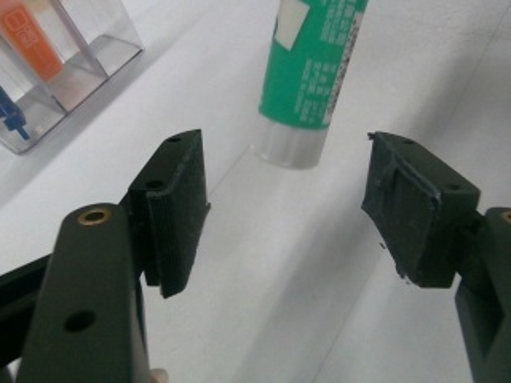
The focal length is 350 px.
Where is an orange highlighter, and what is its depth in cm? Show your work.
Position in the image: (8, 24)
Edge pixels: (10, 41), (35, 19)
Span in pixels = sqrt((35 - 10)**2 + (41 - 19)**2) = 33 px
Actual span ~ 2.0 cm
Distance from the camera = focal length * actual span / span in pixels = 350 * 2.0 / 33 = 21.2 cm
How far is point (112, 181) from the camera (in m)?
0.210
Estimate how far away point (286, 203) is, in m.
0.180
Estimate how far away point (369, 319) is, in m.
0.143
